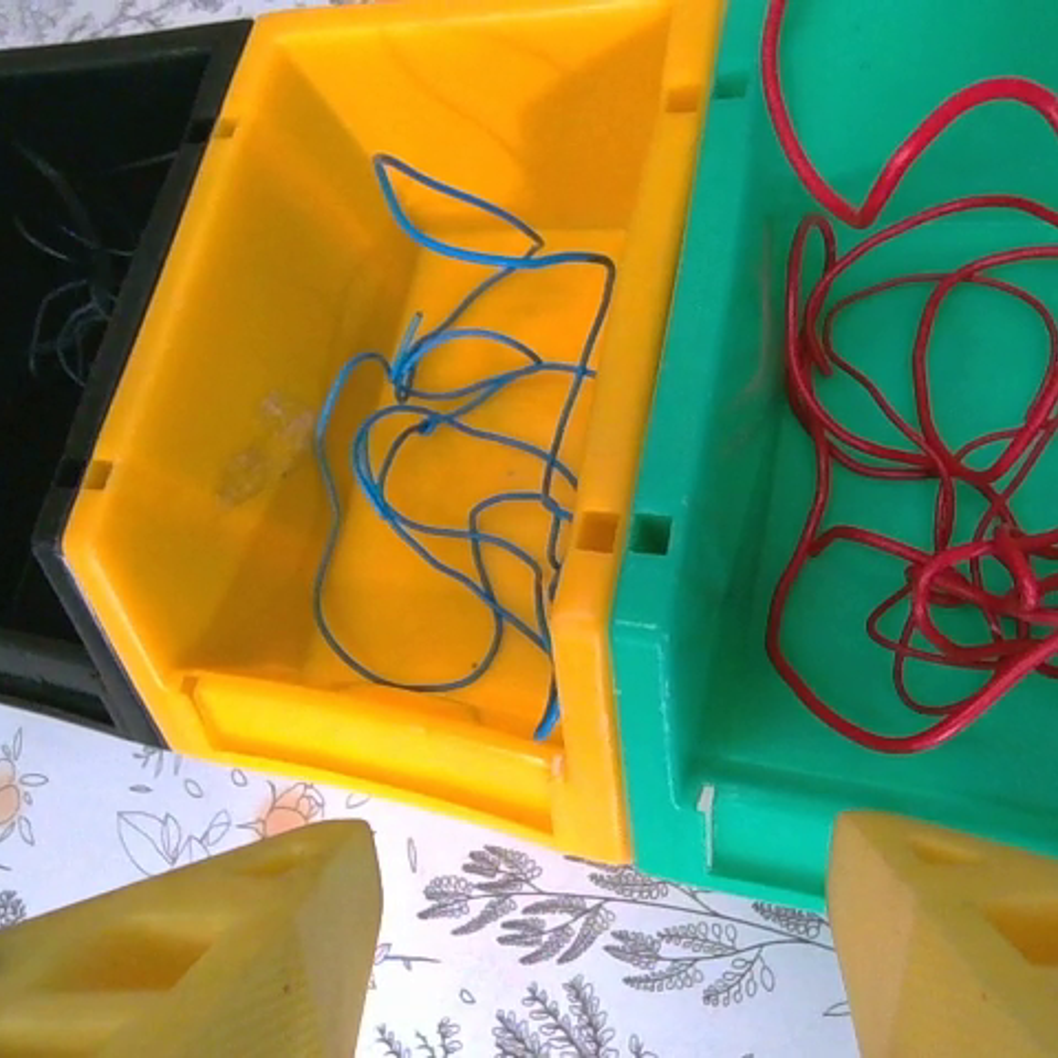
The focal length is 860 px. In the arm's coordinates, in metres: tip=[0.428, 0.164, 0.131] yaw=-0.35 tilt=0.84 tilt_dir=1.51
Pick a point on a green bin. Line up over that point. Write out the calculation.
Green bin: at (664, 730)
Where the gripper would land: (726, 851)
Error right in the picture ≈ -0.006 m
Error up in the picture ≈ 0.020 m
Picture right, in the arm's axes = (cos(yaw), sin(yaw)) = (cos(-0.35), sin(-0.35)) = (0.939, -0.343)
Picture up, in the arm's axes = (-sin(yaw), cos(yaw)) = (0.343, 0.939)
Move = error right × picture right + error up × picture up = -0.006 × (0.939, -0.343) + 0.020 × (0.343, 0.939) = (0.001, 0.021) m
New position = tip + move = (0.428, 0.164) + (0.001, 0.021) = (0.429, 0.185) m
Length of the move = √(0.001² + 0.021²) = 0.021 m
Already lined up (within 0.02 m)? 0.021 ≥ 0.02, so no
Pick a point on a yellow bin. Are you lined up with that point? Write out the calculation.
Yellow bin: at (322, 133)
Where the gripper would land: (726, 851)
Error right in the picture ≈ -0.094 m
Error up in the picture ≈ 0.186 m
Picture right, in the arm's axes = (cos(yaw), sin(yaw)) = (cos(-0.35), sin(-0.35)) = (0.939, -0.343)
Picture up, in the arm's axes = (-sin(yaw), cos(yaw)) = (0.343, 0.939)
Move = error right × picture right + error up × picture up = -0.094 × (0.939, -0.343) + 0.186 × (0.343, 0.939) = (-0.024, 0.207) m
New position = tip + move = (0.428, 0.164) + (-0.024, 0.207) = (0.404, 0.371) m
Length of the move = √((-0.024)² + 0.207²) = 0.208 m
Lined up (within 0.02 m)? 0.208 ≥ 0.02, so no
